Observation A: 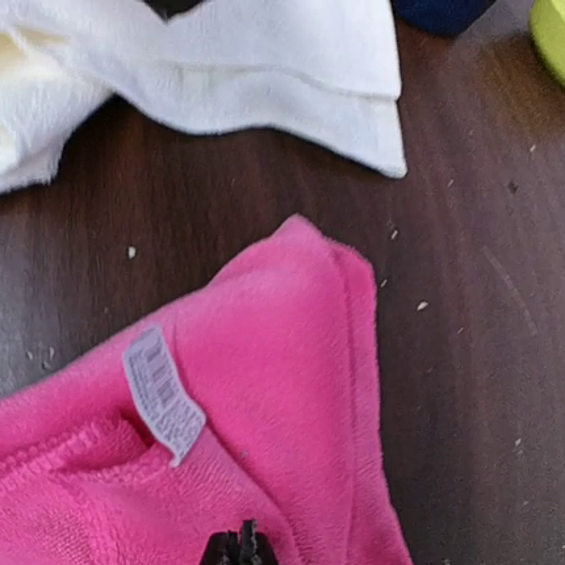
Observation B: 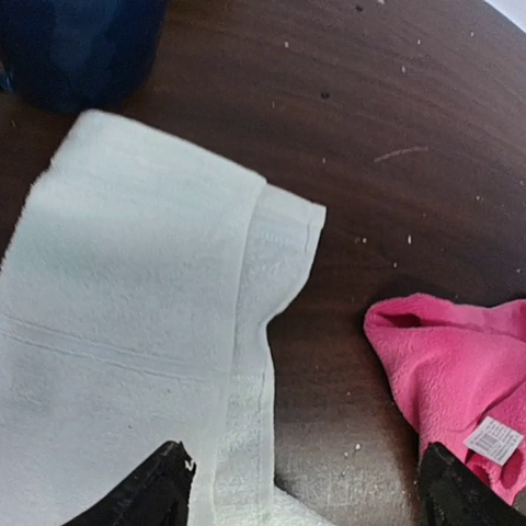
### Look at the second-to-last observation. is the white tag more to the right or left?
Left

